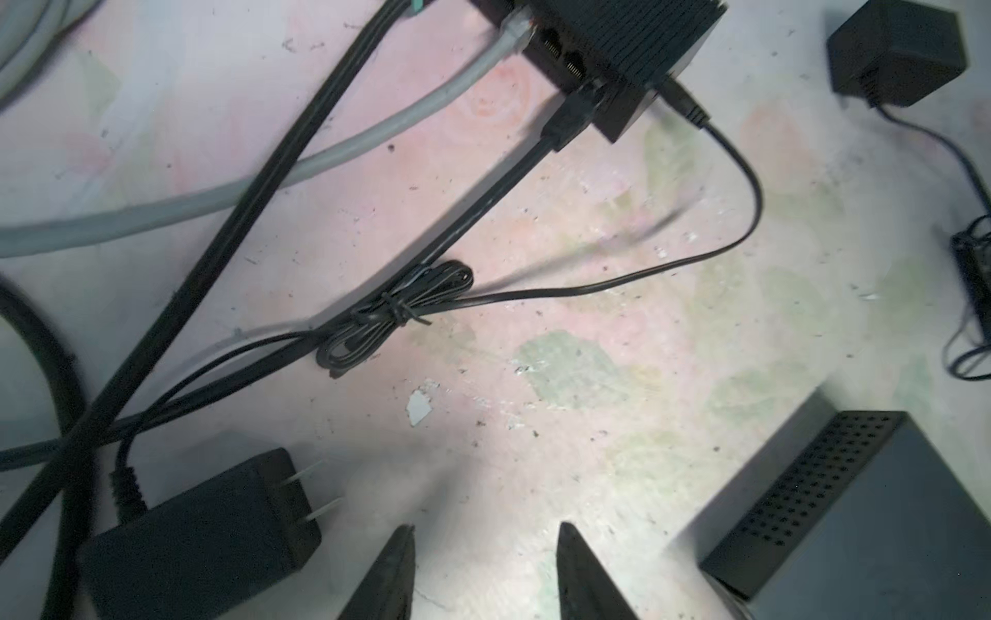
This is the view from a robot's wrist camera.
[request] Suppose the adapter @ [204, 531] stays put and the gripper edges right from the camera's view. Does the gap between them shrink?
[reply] no
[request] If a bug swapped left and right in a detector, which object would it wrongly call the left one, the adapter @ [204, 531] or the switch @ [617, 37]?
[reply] the switch
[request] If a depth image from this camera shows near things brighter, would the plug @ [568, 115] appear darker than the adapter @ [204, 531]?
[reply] yes
